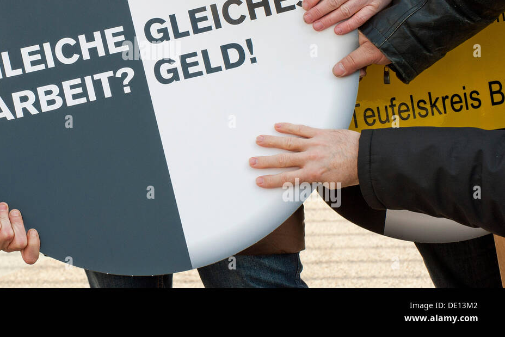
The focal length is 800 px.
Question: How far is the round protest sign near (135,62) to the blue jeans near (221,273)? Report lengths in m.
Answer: 0.39 m

